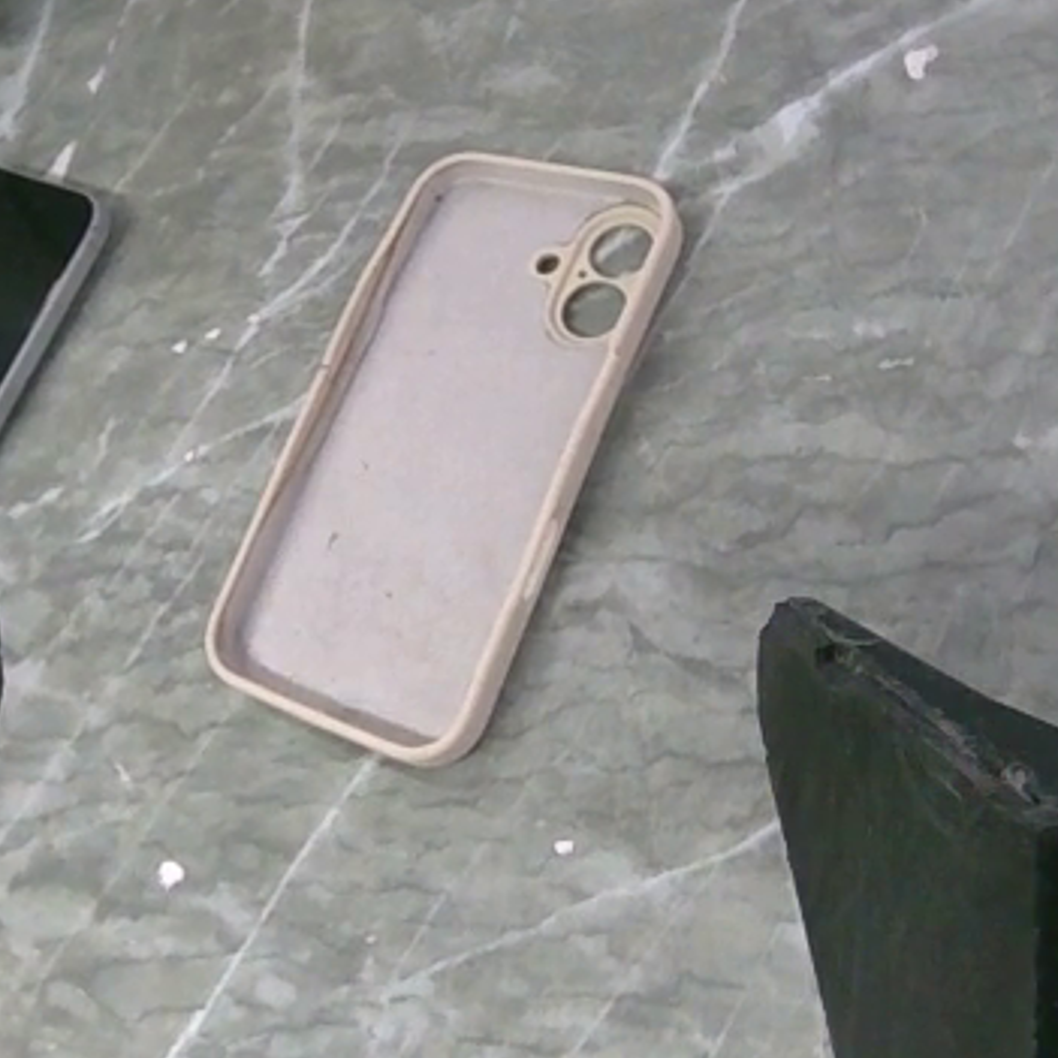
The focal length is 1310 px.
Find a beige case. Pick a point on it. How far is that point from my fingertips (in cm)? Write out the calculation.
Where the fingertips would meet: at (377, 626), depth: about 14.9 cm
Beige case: at (453, 420), depth: about 32.5 cm
Forward = object depth - fingertip depth = 32.5 - 14.9 = 17.6 cm
Right of the fingertips: about 1.2 cm
Down from the fingertips: about -2.9 cm
Total distance = sqrt(forward^2 + right^2 + down^2) = sqrt(17.6^2 + 1.2^2 + (-2.9)^2) = 17.9 cm
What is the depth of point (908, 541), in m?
0.275
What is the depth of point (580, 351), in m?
0.319
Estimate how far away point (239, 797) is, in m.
0.313
